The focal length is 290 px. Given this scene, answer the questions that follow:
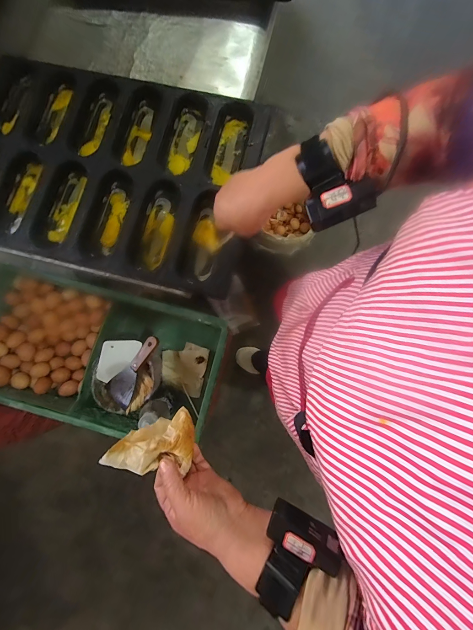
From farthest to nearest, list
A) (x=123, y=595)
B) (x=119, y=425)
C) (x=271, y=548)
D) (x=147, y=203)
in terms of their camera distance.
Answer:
(x=123, y=595), (x=119, y=425), (x=147, y=203), (x=271, y=548)

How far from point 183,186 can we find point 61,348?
0.674m

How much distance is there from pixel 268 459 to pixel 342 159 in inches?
46.92

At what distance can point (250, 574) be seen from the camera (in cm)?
31.4

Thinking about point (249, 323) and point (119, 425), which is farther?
point (249, 323)

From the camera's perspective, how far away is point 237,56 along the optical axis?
59.3 centimetres

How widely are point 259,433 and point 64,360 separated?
79.4 centimetres

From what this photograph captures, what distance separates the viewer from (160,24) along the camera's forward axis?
597mm

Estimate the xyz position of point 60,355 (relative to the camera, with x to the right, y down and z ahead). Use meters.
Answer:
(-0.542, 0.116, 0.884)

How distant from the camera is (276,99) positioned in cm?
131.3

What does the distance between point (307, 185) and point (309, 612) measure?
1.341 ft

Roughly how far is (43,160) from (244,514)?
2.287 feet

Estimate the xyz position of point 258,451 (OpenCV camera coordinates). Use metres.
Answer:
(0.085, 0.537, 1.233)

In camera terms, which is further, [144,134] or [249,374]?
[249,374]

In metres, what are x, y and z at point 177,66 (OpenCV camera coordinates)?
(-0.134, -0.567, 0.587)

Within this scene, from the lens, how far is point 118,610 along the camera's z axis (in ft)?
3.875

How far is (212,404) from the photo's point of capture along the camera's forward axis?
1223 millimetres

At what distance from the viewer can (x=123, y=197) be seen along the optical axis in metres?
0.551

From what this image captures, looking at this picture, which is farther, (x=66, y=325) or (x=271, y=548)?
(x=66, y=325)

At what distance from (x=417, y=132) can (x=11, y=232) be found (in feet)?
2.234

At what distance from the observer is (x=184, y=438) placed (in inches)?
15.17

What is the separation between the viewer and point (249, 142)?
0.529m

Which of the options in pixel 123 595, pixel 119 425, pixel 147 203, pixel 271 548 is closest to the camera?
pixel 271 548
